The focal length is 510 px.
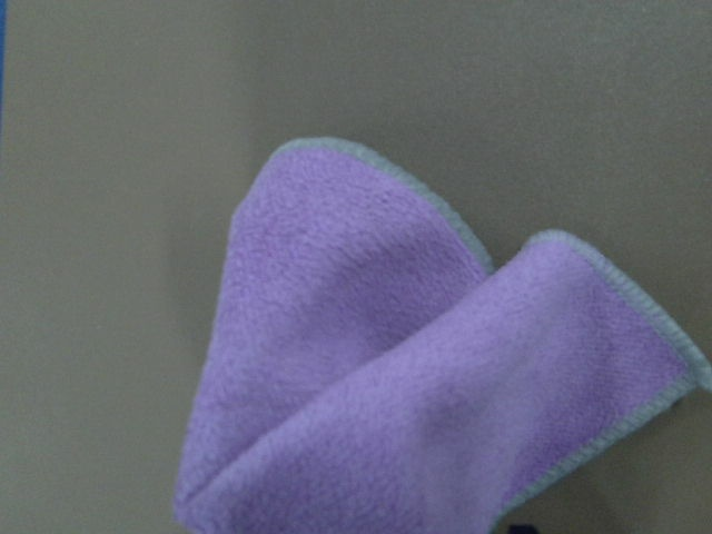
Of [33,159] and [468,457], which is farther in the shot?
[33,159]

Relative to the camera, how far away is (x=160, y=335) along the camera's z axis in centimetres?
19.4

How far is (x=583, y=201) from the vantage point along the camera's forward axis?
0.157 metres

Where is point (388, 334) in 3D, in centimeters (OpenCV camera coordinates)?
(1.0, 2.1, 16.0)

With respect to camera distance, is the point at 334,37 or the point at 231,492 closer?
the point at 231,492

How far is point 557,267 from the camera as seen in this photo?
0.500ft

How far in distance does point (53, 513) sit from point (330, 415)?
16.0 cm

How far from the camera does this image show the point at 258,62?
0.174m

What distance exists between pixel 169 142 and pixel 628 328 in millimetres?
164

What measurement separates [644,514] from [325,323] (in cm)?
11.9

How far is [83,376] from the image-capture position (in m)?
0.204

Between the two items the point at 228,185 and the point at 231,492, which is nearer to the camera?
the point at 231,492

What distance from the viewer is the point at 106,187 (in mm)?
192

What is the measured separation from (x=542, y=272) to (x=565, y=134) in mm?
43

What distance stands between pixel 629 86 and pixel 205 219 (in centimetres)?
14.3

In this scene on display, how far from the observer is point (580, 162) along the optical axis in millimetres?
156

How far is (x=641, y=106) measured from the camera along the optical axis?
0.494 ft

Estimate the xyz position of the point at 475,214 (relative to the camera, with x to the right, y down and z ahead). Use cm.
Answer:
(3.8, -1.6, 16.4)

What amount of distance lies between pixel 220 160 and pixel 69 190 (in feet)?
0.209

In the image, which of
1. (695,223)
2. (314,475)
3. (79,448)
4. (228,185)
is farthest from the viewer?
(79,448)

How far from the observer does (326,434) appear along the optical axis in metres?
0.130

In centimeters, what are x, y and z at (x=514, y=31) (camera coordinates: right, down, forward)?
(4.8, -7.1, 15.6)

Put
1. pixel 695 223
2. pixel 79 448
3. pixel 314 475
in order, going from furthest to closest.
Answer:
pixel 79 448 > pixel 695 223 > pixel 314 475
